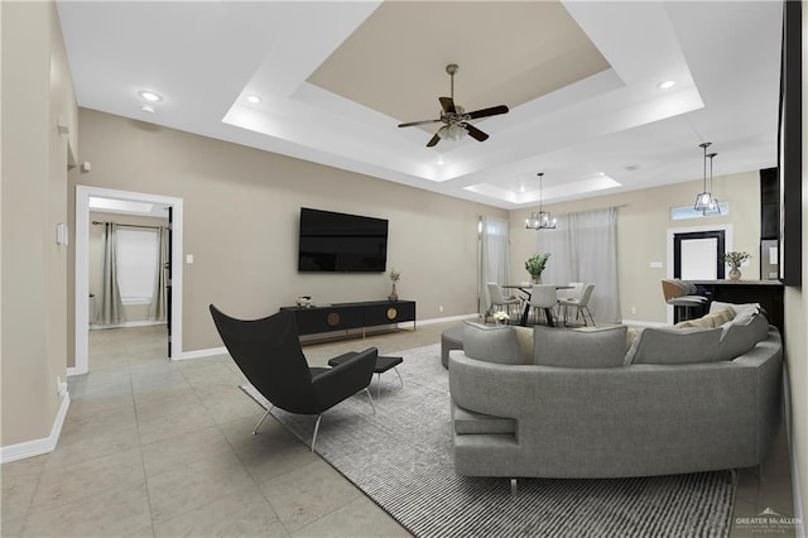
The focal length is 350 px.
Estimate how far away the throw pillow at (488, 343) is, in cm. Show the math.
Endpoints: (462, 340), (519, 346)
Physical size ≈ 29.6 cm
Apparent size = √((519 − 462)² + (346 − 340)²) = 57 px
Distance = focal length × physical size ÷ apparent size = 350 × 29.6 ÷ 57 = 181.8 cm
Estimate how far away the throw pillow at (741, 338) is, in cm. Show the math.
Endpoints: (719, 349), (769, 326)
Physical size ≈ 29.8 cm
Apparent size = √((769 − 719)² + (349 − 326)²) = 55 px
Distance = focal length × physical size ÷ apparent size = 350 × 29.8 ÷ 55 = 189.6 cm
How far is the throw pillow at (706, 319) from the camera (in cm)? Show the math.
Endpoints: (675, 327), (733, 309)
Physical size ≈ 39.7 cm
Apparent size = √((733 − 675)² + (327 − 309)²) = 61 px
Distance = focal length × physical size ÷ apparent size = 350 × 39.7 ÷ 61 = 227.8 cm
